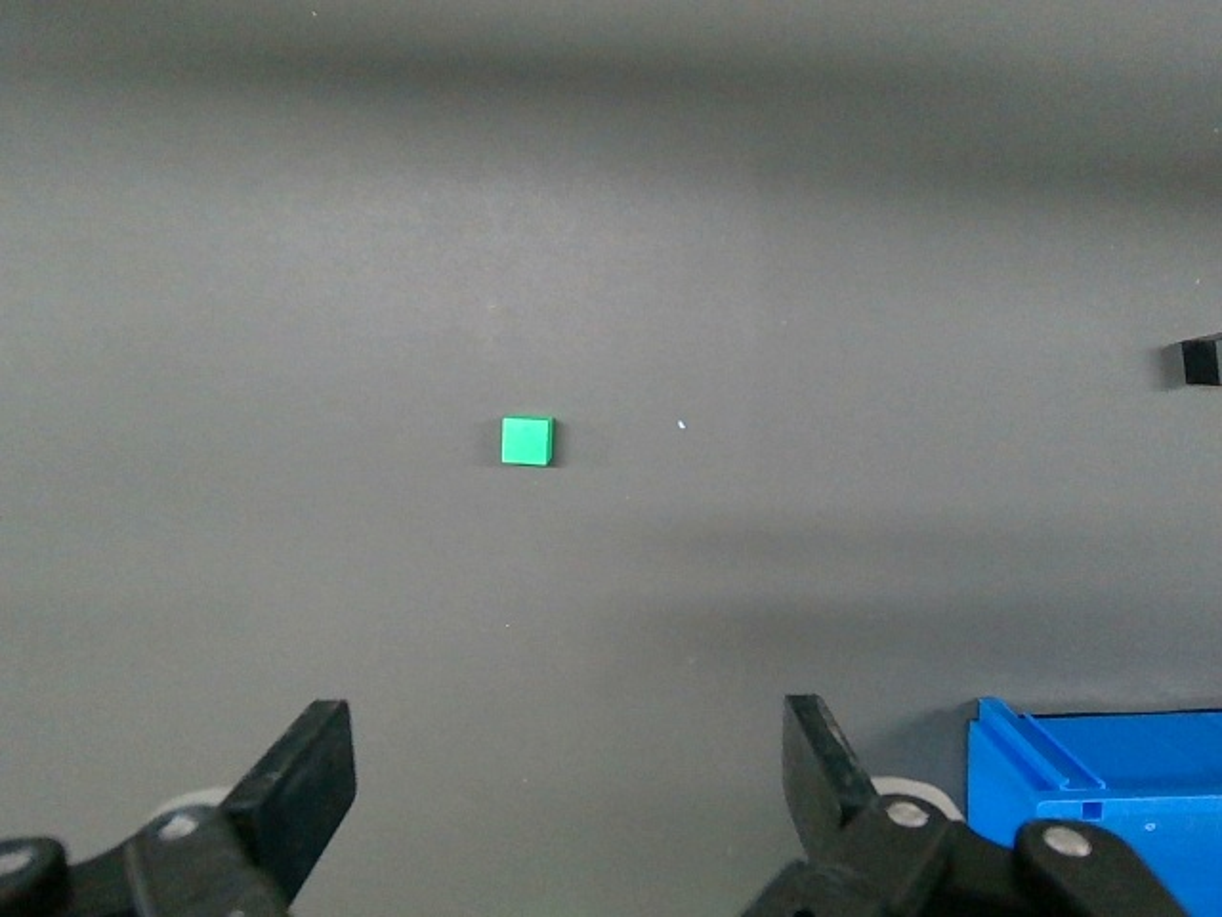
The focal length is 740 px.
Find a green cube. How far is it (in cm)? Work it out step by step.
Location: (524, 434)
Opposite edges: (503, 441), (552, 441)
Size in the image = 552 - 503 = 49 px
Actual size ~ 3.9 cm
Depth = focal length * actual size / size in the image = 740 * 3.9 / 49 = 58.9 cm
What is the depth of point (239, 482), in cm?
62.2
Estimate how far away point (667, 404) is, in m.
0.601
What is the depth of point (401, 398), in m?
0.608
